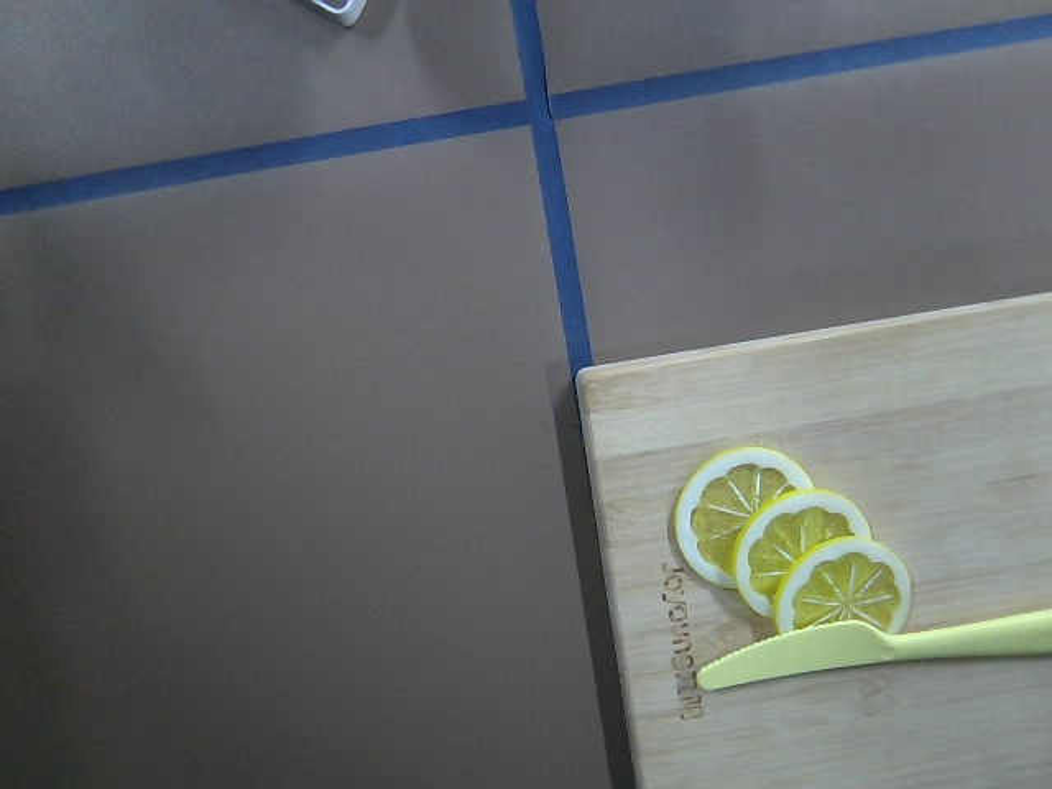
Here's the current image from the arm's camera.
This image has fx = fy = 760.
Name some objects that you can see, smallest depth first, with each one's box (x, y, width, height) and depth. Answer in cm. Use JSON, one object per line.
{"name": "yellow lemon slice", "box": [731, 488, 140, 128], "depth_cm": 30.5}
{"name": "yellow lemon slice", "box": [672, 447, 140, 141], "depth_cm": 30.9}
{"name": "yellow lemon slice", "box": [773, 536, 139, 97], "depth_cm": 30.9}
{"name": "wooden cutting board", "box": [577, 294, 475, 495], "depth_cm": 31.0}
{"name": "light green plastic knife", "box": [697, 610, 355, 80], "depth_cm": 31.3}

